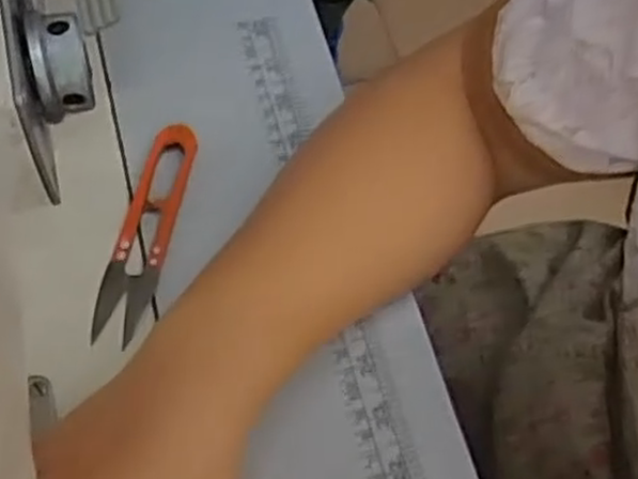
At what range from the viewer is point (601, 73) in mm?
329

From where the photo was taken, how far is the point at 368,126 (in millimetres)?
387

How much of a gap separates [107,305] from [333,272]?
4.65 inches

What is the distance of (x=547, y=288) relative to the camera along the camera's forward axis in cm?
58.3

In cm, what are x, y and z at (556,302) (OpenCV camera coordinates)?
(16.0, 4.2, 56.1)

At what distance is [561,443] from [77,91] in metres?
0.396

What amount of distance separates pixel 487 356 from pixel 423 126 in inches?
9.99

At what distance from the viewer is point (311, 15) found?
486 mm

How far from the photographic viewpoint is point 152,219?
41.9cm

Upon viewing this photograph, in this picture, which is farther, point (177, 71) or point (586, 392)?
point (586, 392)

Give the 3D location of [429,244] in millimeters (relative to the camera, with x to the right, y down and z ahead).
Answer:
(49, 2, 371)

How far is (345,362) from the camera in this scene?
1.283ft

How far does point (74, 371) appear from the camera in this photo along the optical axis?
0.381 m

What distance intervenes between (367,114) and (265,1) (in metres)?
0.129

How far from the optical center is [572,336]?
54.5 centimetres

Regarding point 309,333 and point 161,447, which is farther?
point 309,333

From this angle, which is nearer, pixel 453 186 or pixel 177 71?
pixel 453 186

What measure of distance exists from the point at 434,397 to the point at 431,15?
1550mm

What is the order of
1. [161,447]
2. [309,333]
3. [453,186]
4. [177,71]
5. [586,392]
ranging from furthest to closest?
[586,392] > [177,71] > [453,186] > [309,333] > [161,447]

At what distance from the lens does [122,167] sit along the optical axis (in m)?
0.427

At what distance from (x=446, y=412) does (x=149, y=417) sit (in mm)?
146

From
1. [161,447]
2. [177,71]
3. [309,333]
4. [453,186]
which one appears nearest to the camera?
[161,447]

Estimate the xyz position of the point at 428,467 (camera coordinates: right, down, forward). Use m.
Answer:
(0.050, 0.104, 0.376)
